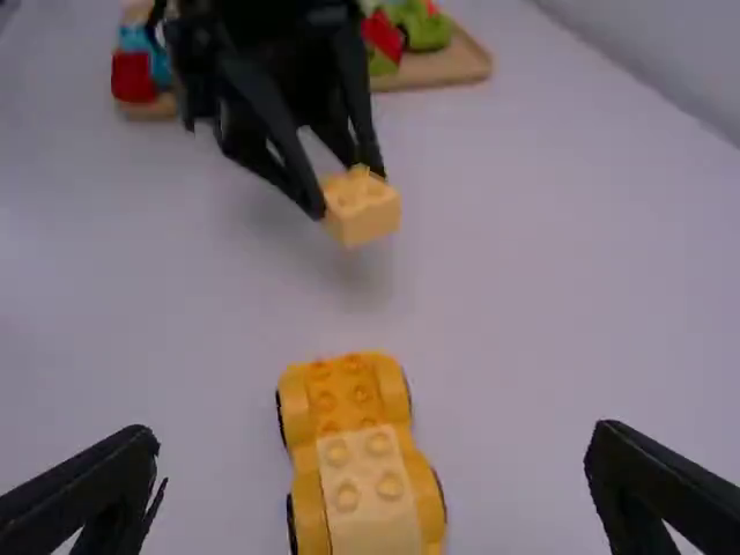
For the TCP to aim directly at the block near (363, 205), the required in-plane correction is 0.005 m to the left and 0.015 m up.
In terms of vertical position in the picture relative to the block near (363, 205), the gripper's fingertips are further down.
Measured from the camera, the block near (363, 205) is 0.203 m away.
